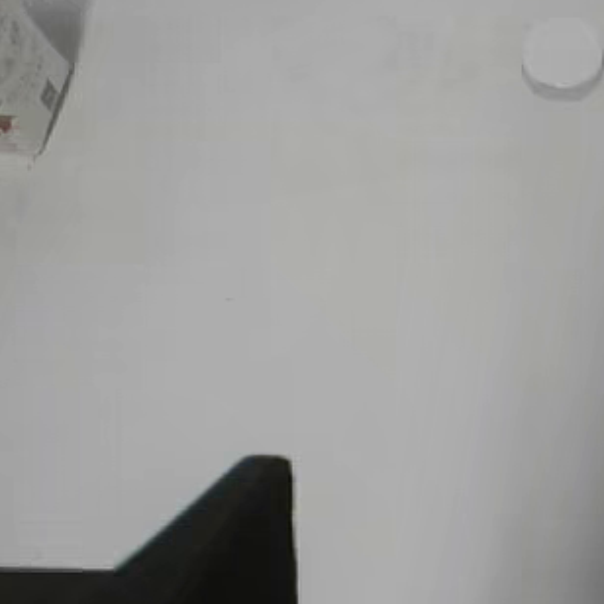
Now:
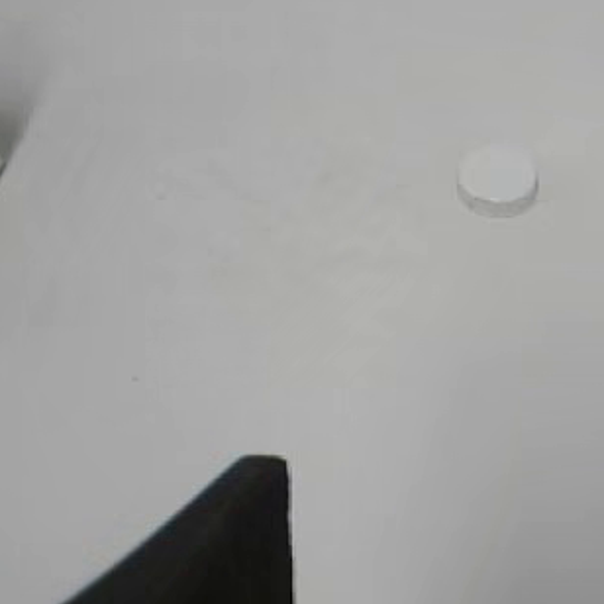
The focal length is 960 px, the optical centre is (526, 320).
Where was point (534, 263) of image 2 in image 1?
[602, 155]
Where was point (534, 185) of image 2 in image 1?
[601, 64]
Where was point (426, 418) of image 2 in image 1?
[499, 328]
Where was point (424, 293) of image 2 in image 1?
[492, 193]
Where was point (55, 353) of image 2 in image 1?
[149, 271]
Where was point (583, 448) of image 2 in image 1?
out of view
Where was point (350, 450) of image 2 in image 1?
[429, 362]
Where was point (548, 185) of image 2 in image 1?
out of view
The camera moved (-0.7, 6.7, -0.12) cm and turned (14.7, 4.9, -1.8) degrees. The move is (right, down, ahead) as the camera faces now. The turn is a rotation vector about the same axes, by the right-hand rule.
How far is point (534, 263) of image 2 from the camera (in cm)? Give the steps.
Same point in image 1: (602, 155)
Lens distortion: small
Without the rotation = (602, 155) rotated by (-14.7, -4.9, 1.8) degrees = (520, 404)
Shift in y = 404 - 263 = 141 px
Pixels from centre = 404 - 320 = 84 px
Depth = (focal length * move down - pixels from centre * move ahead) / shift = (960 * 6.7 - 84 * (-0.12)) / 141 = (6432 - (-10.08)) / 141 = 6442.08 / 141 = 45.7 cm
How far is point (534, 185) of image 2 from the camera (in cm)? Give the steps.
Same point in image 1: (601, 64)
Lens distortion: small
Without the rotation = (601, 64) rotated by (-14.7, -4.9, 1.8) degrees = (521, 318)
Shift in y = 318 - 185 = 133 px
Pixels from centre = 318 - 320 = -2 px
Depth = (focal length * move down - pixels from centre * move ahead) / shift = (960 * 6.7 - (-2) * (-0.12)) / 133 = (6432 - 0.24) / 133 = 6431.76 / 133 = 48.4 cm
